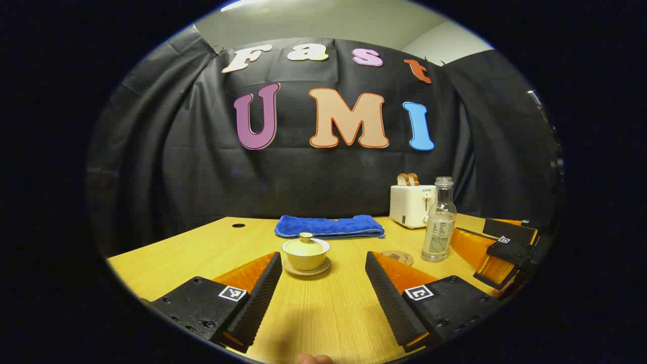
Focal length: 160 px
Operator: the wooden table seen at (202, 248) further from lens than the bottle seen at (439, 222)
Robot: Yes.
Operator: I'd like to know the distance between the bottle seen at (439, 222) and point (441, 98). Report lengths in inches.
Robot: 35.1
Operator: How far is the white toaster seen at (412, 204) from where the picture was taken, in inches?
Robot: 18.1
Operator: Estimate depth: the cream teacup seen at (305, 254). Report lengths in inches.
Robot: 9.3
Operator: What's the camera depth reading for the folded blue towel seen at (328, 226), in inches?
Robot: 17.9
